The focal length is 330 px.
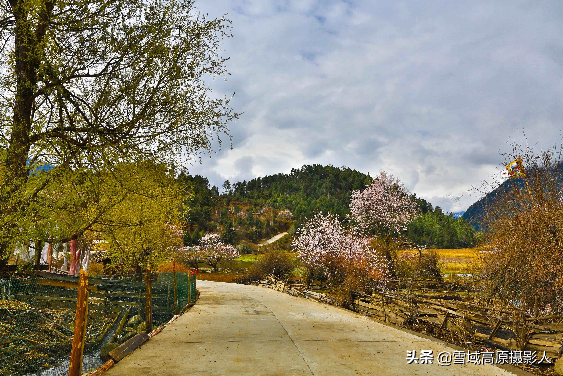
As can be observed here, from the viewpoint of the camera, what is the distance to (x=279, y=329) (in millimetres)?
8055

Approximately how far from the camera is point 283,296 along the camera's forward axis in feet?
64.3

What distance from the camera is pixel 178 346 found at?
604 cm

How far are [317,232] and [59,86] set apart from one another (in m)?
21.8

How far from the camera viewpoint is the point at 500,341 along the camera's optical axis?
695 centimetres

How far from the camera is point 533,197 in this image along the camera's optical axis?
693cm

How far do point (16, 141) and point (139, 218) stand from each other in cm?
534

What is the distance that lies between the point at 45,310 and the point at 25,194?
2.16 m

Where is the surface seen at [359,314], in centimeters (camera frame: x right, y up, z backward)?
(288, -467, -1238)

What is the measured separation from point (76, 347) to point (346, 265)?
14655 mm

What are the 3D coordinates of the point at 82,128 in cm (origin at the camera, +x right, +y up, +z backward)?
(-375, 112, -630)

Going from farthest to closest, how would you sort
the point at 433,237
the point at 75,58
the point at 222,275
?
the point at 433,237 > the point at 222,275 > the point at 75,58

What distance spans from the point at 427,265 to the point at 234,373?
18.4 meters

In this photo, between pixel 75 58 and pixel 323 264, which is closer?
pixel 75 58

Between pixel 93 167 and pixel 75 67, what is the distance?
2.03 meters

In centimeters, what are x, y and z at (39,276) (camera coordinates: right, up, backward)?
(-618, -227, -856)

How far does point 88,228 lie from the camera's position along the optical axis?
7.34 metres

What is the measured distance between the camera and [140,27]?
21.9 feet

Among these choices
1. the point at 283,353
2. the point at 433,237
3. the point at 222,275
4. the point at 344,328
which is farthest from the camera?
the point at 433,237

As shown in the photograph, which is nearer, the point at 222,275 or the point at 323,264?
the point at 323,264

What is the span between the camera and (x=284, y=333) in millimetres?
7512

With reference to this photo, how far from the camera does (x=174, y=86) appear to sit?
22.6 ft

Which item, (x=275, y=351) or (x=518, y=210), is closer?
(x=275, y=351)
